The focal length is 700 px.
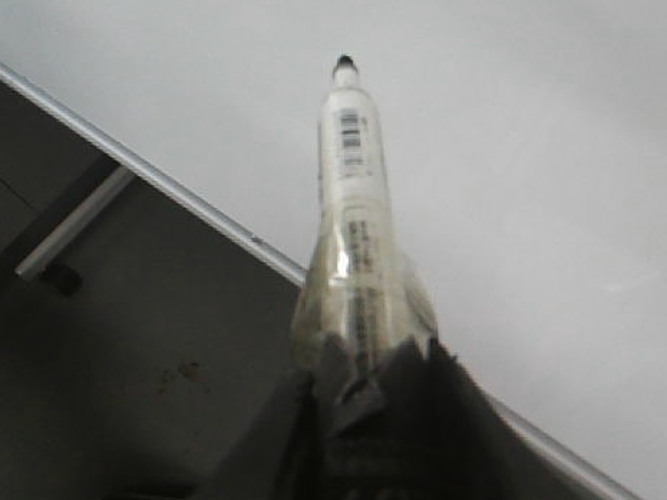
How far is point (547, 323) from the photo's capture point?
15.68 inches

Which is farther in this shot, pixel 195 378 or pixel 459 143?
pixel 195 378

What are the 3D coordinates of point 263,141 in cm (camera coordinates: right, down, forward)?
(-4.7, -7.3, 47.2)

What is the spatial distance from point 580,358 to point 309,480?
0.344 metres

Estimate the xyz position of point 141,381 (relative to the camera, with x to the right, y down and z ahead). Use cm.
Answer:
(-32.4, 22.2, 122.3)

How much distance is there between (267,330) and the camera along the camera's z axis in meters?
1.233

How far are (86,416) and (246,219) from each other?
82.5 centimetres

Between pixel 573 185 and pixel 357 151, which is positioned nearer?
pixel 357 151

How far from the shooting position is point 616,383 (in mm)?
387

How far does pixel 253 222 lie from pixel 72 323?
34.62 inches

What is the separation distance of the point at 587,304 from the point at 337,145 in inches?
10.45

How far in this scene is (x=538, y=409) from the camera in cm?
42.8

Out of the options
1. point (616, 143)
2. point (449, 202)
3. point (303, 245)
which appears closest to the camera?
point (616, 143)

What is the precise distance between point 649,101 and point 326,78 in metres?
0.185

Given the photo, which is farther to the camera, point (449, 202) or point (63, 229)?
point (63, 229)

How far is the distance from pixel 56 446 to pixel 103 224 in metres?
0.405

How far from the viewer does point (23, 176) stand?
1.213 meters

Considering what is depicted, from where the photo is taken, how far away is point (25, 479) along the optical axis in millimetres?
1171

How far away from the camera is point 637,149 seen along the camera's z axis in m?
0.326

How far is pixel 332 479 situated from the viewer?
8.1 centimetres

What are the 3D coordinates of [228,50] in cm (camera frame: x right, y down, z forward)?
(-6.7, -12.8, 45.5)

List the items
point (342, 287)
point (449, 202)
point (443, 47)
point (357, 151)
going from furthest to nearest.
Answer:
point (449, 202), point (443, 47), point (357, 151), point (342, 287)

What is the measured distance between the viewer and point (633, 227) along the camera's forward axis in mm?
343
